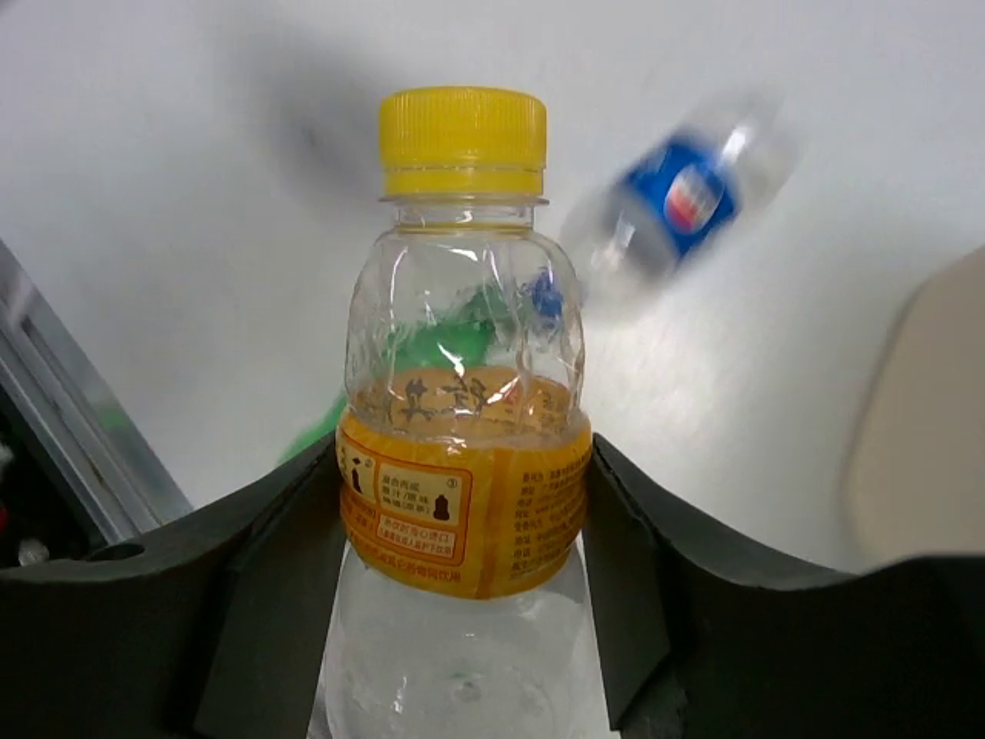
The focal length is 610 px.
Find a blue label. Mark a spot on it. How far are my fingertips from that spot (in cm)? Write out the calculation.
Where the fingertips would meet: pixel (467, 445), depth ≈ 14.9 cm
Blue label: pixel (679, 180), depth ≈ 30.2 cm
Ahead = object depth − fingertip depth = 30.2 − 14.9 = 15.3 cm
Right of the fingertips ≈ 10.0 cm
Down from the fingertips ≈ -11.6 cm
Straight-line distance = √(ahead² + right² + down²) = √(15.3² + 10.0² + (-11.6)²) = 21.6 cm
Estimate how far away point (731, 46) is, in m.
0.36
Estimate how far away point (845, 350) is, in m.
0.34
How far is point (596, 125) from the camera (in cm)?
37.0
